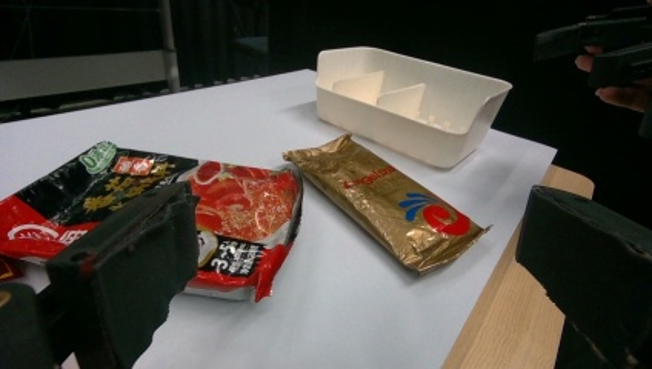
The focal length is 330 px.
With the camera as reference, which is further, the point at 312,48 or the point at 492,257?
the point at 312,48

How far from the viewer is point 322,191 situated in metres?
0.336

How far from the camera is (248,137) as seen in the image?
42.0 cm

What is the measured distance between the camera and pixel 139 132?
397 millimetres

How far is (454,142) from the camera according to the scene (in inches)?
14.70

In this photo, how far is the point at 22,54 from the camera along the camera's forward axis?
1500mm

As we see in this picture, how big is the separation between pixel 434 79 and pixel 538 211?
0.446 meters

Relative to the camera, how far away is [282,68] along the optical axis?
5.271 ft

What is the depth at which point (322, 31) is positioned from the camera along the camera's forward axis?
1344 mm

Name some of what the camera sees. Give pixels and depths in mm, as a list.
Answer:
- gold packet (385, 197): 297 mm
- red-and-black packet (231, 200): 249 mm

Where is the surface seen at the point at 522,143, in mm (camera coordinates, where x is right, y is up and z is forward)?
(300, 63, 508)

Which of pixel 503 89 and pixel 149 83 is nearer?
pixel 503 89

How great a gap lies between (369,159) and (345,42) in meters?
1.051

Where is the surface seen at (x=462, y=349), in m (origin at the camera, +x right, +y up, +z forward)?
(0.093, -0.113, 0.228)

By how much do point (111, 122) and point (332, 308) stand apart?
371 mm

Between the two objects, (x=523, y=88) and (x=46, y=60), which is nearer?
(x=523, y=88)

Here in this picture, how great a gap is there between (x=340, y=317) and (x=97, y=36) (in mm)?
1995

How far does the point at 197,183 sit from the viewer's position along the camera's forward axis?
266 millimetres
